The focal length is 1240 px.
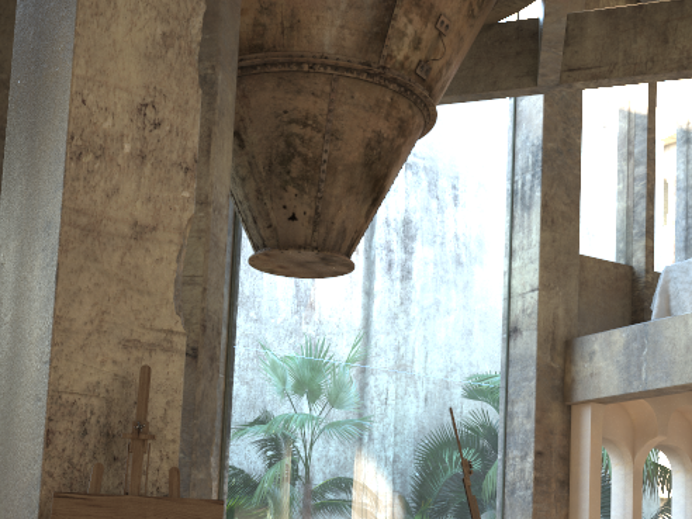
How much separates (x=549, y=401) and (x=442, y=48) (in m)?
5.14

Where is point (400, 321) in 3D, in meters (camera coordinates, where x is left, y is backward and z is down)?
(-2.47, -56.66, 2.85)

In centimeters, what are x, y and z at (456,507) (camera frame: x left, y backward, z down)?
(-506, -5567, 1129)

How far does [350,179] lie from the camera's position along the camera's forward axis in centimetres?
930

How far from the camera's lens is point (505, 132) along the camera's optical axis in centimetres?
6101

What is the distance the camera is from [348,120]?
30.1ft

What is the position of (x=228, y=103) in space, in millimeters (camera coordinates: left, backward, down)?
(725, -7855, -947)

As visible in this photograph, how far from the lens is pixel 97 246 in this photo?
18.3 feet

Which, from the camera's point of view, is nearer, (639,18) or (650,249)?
(639,18)

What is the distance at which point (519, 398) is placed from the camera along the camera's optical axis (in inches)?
532

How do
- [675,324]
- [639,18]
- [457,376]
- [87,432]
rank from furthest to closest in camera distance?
[457,376] > [675,324] > [639,18] > [87,432]

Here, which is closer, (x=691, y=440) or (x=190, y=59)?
(x=190, y=59)

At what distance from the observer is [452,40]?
962 centimetres

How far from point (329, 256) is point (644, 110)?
6.83m

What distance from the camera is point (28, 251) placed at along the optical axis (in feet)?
19.3

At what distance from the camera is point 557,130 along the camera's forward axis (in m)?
14.2

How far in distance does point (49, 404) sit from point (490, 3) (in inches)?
233

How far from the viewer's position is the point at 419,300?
57212mm

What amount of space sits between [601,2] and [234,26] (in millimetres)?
8116

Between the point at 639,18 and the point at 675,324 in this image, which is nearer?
the point at 639,18

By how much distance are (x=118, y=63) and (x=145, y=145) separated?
382 mm

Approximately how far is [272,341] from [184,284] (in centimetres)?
4694

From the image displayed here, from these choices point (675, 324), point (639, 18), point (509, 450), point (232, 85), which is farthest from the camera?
point (509, 450)
